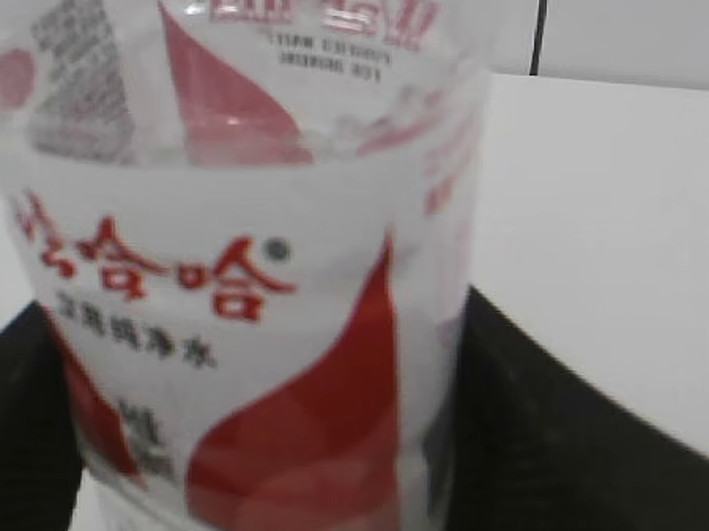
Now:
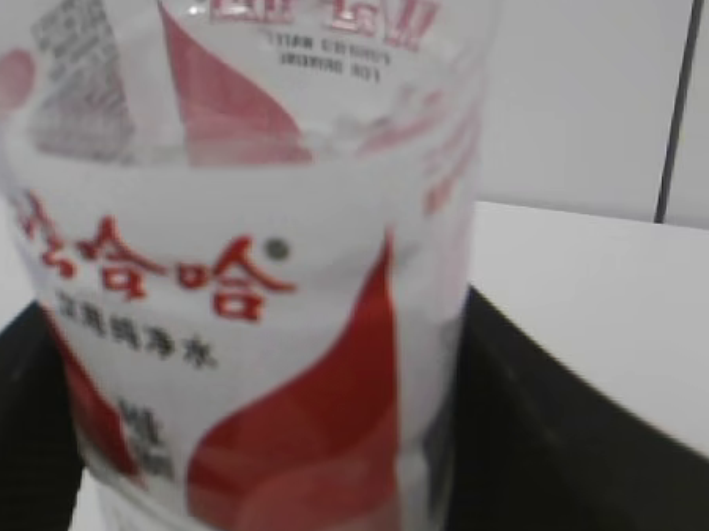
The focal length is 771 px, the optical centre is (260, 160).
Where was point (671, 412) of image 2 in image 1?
[523, 205]
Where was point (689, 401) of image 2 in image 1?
[538, 198]
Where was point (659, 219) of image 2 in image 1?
[536, 76]
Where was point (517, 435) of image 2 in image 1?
on the gripper
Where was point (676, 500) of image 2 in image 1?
on the gripper
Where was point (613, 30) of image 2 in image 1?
out of view
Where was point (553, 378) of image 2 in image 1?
on the gripper
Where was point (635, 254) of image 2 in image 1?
[514, 102]
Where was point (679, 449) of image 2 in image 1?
on the gripper
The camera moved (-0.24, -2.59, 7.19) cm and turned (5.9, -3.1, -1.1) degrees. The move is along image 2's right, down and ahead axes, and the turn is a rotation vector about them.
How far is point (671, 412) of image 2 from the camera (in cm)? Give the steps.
Match in image 1: (523, 205)
Lens distortion: small
With the camera's turn undone = (523, 205) rotated by (-5.9, 3.1, 1.1) degrees = (572, 293)
Disparity in y = 293 - 412 = -119 px
Pixels from centre = 293 - 160 = 133 px
Depth = (focal length * move down - pixels from centre * move ahead) / disparity = (771 * (-2.59) - 133 * 7.19) / (-119) = (-1996.89 - 956.27) / (-119) = -2953.16 / (-119) = 24.8 cm
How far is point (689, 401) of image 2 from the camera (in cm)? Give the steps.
Match in image 1: (538, 198)
Lens distortion: small
With the camera's turn undone = (538, 198) rotated by (-5.9, 3.1, 1.1) degrees = (588, 286)
Disparity in y = 286 - 401 = -115 px
Pixels from centre = 286 - 160 = 126 px
Depth = (focal length * move down - pixels from centre * move ahead) / disparity = (771 * (-2.59) - 126 * 7.19) / (-115) = (-1996.89 - 905.94) / (-115) = -2902.83 / (-115) = 25.2 cm
